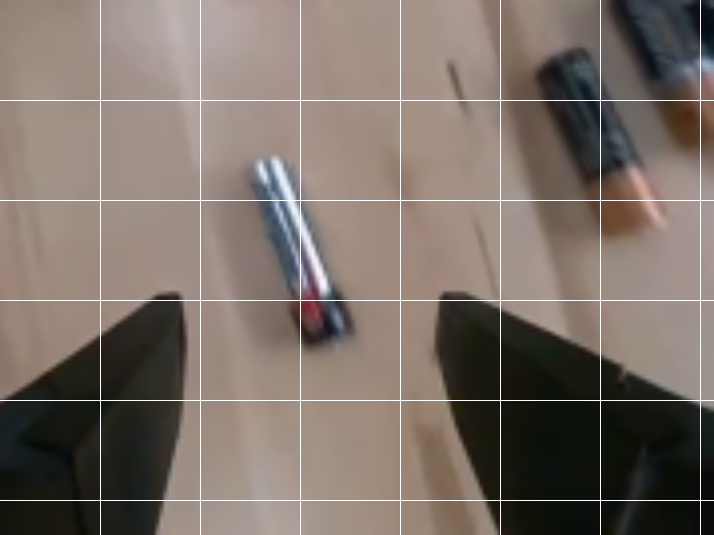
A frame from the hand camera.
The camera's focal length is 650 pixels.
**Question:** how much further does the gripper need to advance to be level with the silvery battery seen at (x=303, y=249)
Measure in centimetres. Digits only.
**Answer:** 5.4

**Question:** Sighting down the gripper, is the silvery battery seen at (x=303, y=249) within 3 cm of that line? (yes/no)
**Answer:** Yes

